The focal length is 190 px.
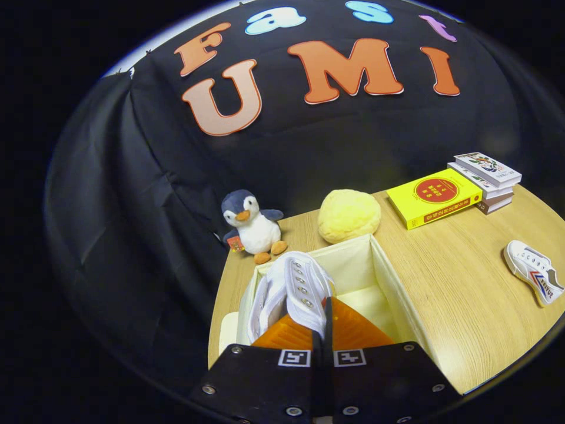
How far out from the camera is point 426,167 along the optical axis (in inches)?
23.87

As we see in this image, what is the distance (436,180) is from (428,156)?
0.692ft

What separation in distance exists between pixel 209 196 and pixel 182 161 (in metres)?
0.24

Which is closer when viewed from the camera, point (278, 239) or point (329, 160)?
point (278, 239)

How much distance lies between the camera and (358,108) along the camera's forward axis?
535 mm

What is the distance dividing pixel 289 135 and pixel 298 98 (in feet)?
0.52

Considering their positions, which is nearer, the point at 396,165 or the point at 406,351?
the point at 406,351

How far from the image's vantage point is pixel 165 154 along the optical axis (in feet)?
2.42

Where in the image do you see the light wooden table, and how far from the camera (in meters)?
[457,307], 0.202 meters

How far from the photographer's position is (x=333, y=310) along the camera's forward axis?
11.0 cm

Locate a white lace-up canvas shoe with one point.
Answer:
[291,288]

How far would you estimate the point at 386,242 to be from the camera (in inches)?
16.98

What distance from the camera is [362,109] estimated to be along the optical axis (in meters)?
0.54

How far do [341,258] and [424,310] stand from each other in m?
0.21

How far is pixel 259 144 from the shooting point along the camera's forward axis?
679 mm

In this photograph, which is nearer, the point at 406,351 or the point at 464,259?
the point at 406,351

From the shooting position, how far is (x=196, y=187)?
2.742 feet

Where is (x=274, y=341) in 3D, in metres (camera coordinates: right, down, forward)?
(-0.009, 0.077, 0.080)

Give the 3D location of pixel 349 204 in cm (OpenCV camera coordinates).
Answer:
(15.4, -2.1, 43.0)
